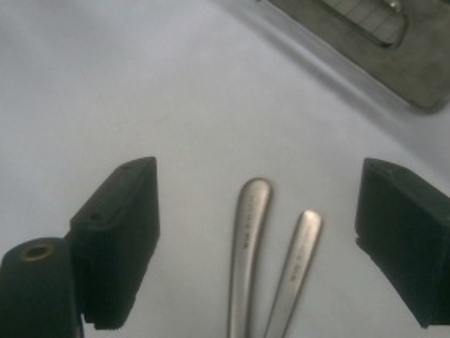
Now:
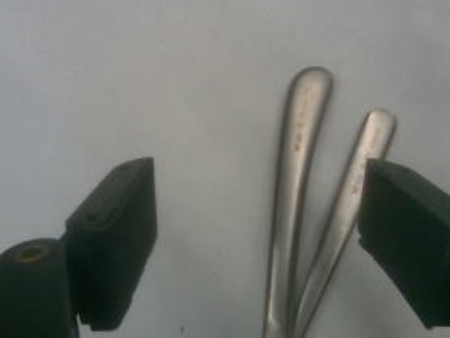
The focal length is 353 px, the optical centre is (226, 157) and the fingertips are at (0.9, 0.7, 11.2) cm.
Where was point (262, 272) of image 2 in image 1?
out of view
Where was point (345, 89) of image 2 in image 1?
[282, 195]
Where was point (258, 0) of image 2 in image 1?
[214, 125]
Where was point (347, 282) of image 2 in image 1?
out of view
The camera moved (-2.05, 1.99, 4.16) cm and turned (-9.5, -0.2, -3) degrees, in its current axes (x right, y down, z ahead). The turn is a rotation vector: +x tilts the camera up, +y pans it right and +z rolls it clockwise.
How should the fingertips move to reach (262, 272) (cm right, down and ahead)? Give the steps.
Match in image 1: out of view, so can't triangulate
Estimated depth ≈ 14.8 cm
Right of the camera = (x - centre x) * depth / focal length = (262 - 226) * 14.8 / 353 = 1.5 cm
Down from the camera = (y - centre y) * depth / focal length = (272 - 157) * 14.8 / 353 = 4.8 cm
From the fingertips = (right, down, depth) - fingertips = (1.5, 4.8, 14.8) - (0.9, 0.7, 11.2) = (0.6, 4.1, 3.6) cm
Would closing now pinch that exact spot? no
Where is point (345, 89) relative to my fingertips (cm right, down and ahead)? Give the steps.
Match in image 1: (282, 195)
Lens distortion: small
Without the rotation = (282, 195) rotated by (9.5, 0.2, 3) degrees = (282, 139)
Shift in x = 282 - 345 = -63 px
Pixels from centre = 282 - 226 = 56 px
Depth = (focal length * move right - pixels from centre * move ahead) / shift = (353 * (-2.05) - 56 * 4.16) / (-63) = (-723.65 - 232.96) / (-63) = -956.61 / (-63) = 15.2 cm
Right of the camera = (x - centre x) * depth / focal length = (345 - 226) * 15.2 / 353 = 5.1 cm
Down from the camera = (y - centre y) * depth / focal length = (89 - 157) * 15.2 / 353 = -2.9 cm
From the fingertips = (right, down, depth) - fingertips = (5.1, -2.9, 15.2) - (0.9, 0.7, 11.2) = (4.2, -3.6, 4.0) cm
Would closing now pinch that exact spot? no
